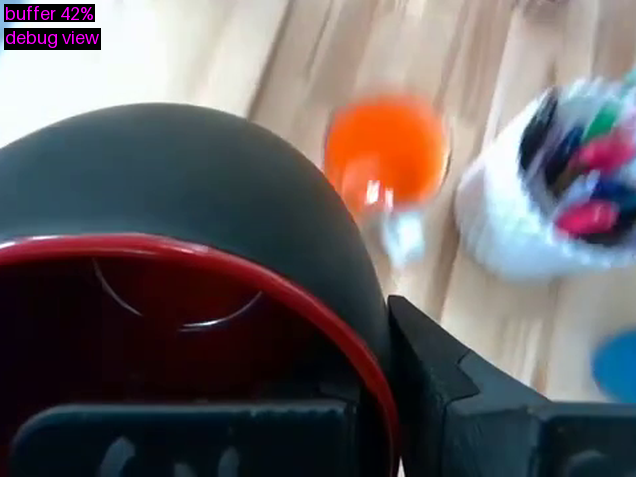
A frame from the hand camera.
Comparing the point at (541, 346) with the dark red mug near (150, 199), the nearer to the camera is the dark red mug near (150, 199).
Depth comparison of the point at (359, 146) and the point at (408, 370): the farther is the point at (359, 146).
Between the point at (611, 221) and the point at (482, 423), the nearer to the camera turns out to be the point at (482, 423).
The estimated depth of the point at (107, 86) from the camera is 36 cm.
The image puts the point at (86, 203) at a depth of 6 cm.
